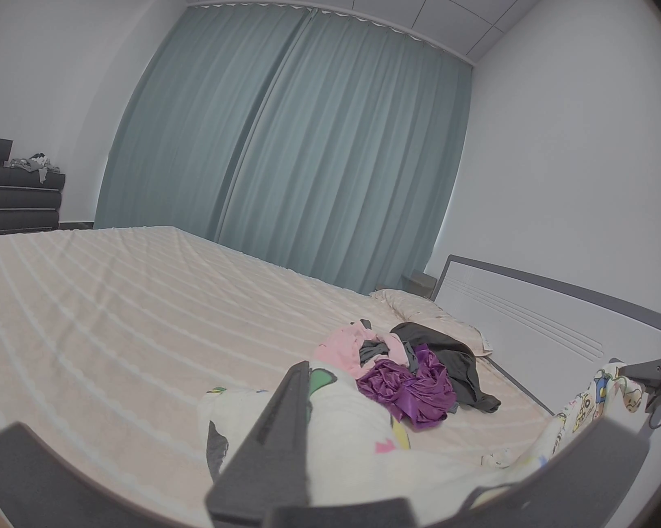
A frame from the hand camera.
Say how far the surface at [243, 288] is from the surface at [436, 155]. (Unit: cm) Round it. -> About 183 cm, straight-line.
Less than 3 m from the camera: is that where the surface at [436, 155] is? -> Yes.
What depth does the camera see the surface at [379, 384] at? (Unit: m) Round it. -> I'd estimate 0.42 m.
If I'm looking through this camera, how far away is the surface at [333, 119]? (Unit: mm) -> Somewhere near 1476 mm.
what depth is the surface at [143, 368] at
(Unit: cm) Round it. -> The surface at [143, 368] sits about 25 cm away.
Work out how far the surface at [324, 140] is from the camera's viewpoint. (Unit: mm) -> Around 1500 mm.
